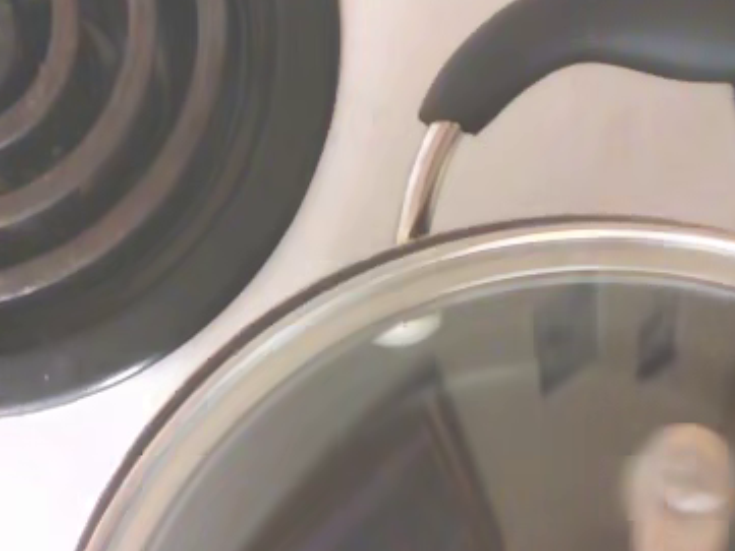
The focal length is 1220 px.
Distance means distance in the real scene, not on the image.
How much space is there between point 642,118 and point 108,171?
0.419ft

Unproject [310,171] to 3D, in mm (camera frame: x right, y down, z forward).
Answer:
(-14, -25, 294)

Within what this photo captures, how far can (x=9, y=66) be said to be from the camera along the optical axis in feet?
0.97

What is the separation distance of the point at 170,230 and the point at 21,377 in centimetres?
5.0

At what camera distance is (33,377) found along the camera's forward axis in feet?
0.95

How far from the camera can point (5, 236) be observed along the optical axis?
0.954ft

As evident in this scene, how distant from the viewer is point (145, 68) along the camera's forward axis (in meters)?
0.29

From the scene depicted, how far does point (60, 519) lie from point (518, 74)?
16.4 cm

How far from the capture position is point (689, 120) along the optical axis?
0.29 meters

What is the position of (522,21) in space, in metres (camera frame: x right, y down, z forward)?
(0.024, -0.039, 0.191)

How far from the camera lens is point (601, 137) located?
0.29 m

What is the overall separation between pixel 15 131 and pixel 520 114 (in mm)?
120

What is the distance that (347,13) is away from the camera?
30.0cm

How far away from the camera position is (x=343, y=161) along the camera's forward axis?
0.971 ft

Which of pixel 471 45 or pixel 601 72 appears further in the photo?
pixel 601 72

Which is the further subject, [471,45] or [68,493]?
[68,493]

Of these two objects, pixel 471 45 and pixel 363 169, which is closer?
pixel 471 45

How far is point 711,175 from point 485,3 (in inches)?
2.68

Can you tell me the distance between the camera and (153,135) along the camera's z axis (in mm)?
293

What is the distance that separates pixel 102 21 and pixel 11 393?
0.301ft

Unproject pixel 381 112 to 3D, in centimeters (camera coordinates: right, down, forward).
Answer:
(0.3, -3.9, 29.7)
